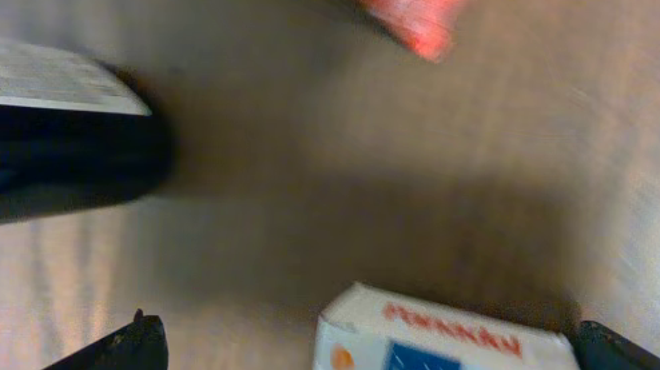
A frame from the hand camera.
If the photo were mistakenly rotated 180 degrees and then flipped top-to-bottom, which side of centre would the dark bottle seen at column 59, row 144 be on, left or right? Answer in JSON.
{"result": "right"}

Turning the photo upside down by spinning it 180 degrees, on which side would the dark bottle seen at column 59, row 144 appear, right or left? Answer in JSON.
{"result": "right"}

